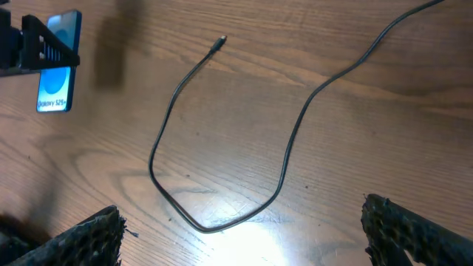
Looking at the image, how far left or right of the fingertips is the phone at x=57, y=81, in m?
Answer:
left by 0.264
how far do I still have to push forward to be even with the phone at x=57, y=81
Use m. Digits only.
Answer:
0.276
